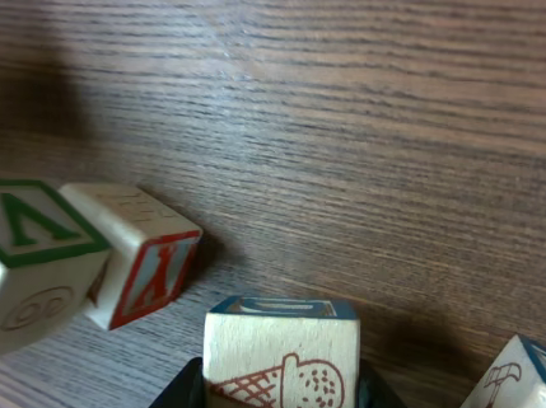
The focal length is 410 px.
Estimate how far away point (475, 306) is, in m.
0.104
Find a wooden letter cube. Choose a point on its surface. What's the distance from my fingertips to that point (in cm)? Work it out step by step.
Where the fingertips would meet: at (280, 379), depth ≈ 9.5 cm
Wooden letter cube: at (280, 342), depth ≈ 7.8 cm
Ahead = object depth - fingertip depth = 7.8 - 9.5 = -1.7 cm
Right of the fingertips ≈ 0.0 cm
Down from the fingertips ≈ -1.3 cm
Straight-line distance = √(ahead² + right² + down²) = √((-1.7)² + 0.0² + (-1.3)²) = 2.1 cm
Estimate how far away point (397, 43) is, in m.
0.105
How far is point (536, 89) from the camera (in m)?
0.095
